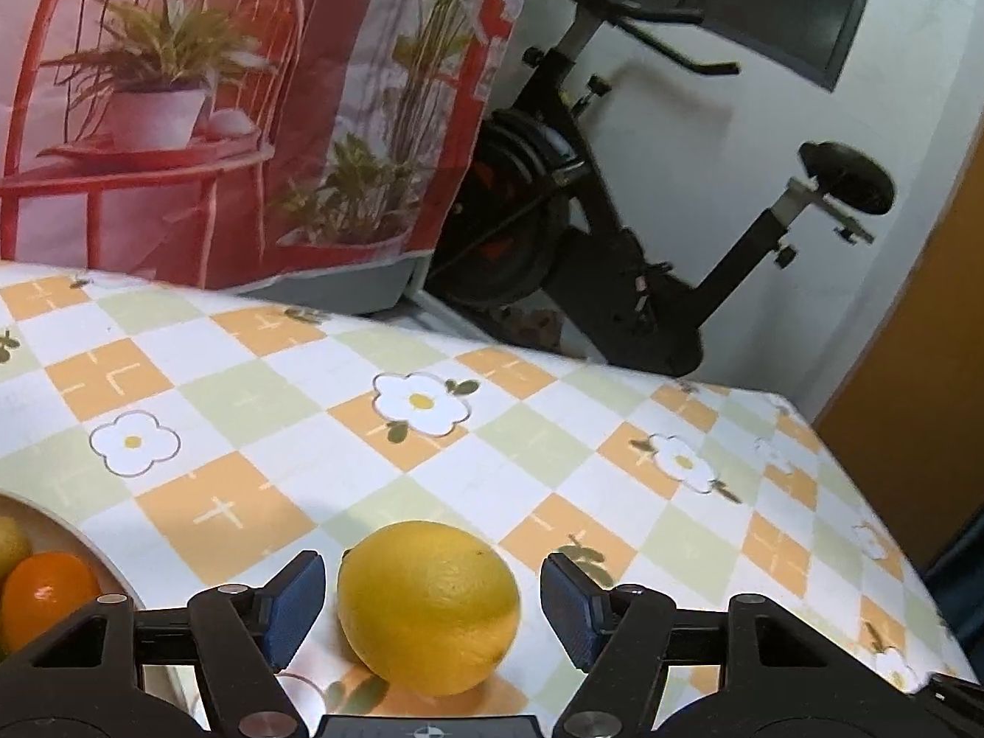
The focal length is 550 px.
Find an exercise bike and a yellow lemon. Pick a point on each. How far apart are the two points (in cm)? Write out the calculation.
Exercise bike: at (508, 242), depth ~ 121.9 cm
Yellow lemon: at (426, 596), depth ~ 15.5 cm
Offset across the image ~ 52.1 cm
Depth offset = 121.9 - 15.5 = 106.4 cm
Straight-line distance = sqrt(offset across the image**2 + depth offset**2) = sqrt(52.1**2 + 106.4**2) = 118.5 cm
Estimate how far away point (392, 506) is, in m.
0.244
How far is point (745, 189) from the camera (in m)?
1.056
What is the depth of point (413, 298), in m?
1.310
